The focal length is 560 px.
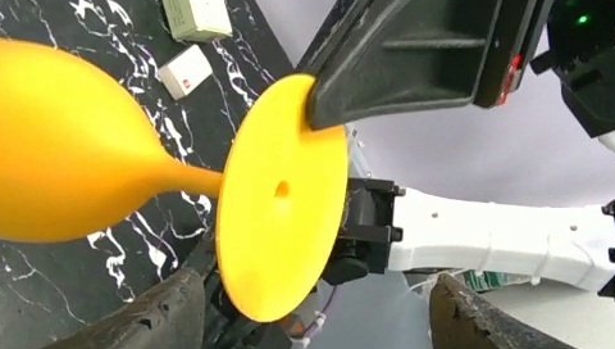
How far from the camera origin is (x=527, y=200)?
0.787 m

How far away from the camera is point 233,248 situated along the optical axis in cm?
14.4

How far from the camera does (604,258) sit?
0.449m

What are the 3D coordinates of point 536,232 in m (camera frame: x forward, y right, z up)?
(0.468, 0.197, -0.050)

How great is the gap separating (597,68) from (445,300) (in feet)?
0.686

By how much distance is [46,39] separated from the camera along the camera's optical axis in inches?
16.62

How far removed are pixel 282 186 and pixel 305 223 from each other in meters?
0.016

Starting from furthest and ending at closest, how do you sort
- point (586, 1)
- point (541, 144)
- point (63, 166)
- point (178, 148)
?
point (541, 144) → point (178, 148) → point (586, 1) → point (63, 166)

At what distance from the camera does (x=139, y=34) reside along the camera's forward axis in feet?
1.655

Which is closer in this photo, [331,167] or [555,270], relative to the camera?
[331,167]

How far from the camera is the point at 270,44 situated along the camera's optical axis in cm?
68.7

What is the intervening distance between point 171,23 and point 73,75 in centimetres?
35.8

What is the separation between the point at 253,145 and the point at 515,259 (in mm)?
385

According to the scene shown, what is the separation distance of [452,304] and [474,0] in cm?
12.5

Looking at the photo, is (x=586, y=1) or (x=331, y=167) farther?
(x=586, y=1)

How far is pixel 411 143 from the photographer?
31.26 inches

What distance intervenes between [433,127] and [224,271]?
66.3 cm

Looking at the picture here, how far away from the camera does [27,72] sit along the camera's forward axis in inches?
7.54

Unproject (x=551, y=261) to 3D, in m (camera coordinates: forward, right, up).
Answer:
(0.460, 0.208, -0.074)

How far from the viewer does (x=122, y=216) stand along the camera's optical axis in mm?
199

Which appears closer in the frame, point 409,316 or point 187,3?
point 187,3

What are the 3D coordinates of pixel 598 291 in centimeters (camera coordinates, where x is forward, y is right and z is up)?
(46.6, 25.4, -10.2)

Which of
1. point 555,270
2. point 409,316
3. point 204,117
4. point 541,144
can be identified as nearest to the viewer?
point 555,270
